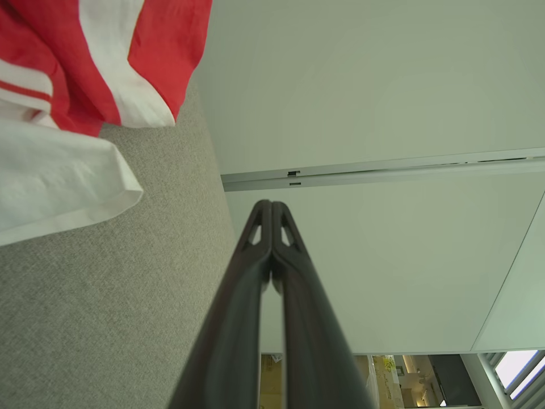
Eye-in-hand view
Out of the spot at pixel (434, 33) and the spot at pixel (448, 121), which is closer in?
Answer:
The spot at pixel (434, 33).
Estimate, in the real 3D scene, the distance from the spot at pixel (130, 245) to the spot at pixel (434, 33). Give it in centimetres. Round it.
Answer:
60 centimeters.
Determine whether the spot at pixel (40, 175) is located at a distance greater than 4 centimeters from the camera. Yes or no?
Answer:
Yes.
I want to know how far the spot at pixel (456, 119) is from the camera. Give it in centimetres. Round it.
Answer:
58 centimeters.
is the spot at pixel (387, 195) further away than 200 centimeters from cam
Yes or no?
Answer:
No.
Estimate depth: the spot at pixel (130, 245). Give it in centimetres. Round it.
Answer:
19 centimeters.
Distance from the spot at pixel (456, 119) to the spot at pixel (40, 175), in centimetres? Round it.
Answer:
70 centimeters.
